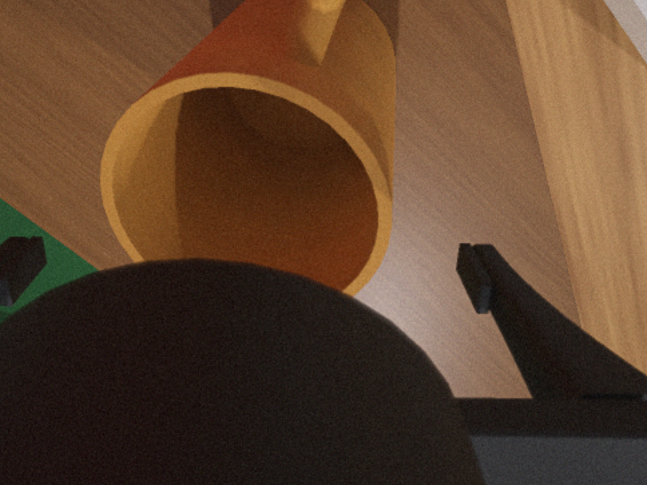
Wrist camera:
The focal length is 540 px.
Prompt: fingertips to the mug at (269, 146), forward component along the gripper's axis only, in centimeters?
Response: 10.9 cm

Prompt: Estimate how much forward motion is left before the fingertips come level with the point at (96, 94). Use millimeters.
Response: 128 mm

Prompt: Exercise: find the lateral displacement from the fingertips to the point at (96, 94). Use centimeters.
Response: 7.8 cm to the left

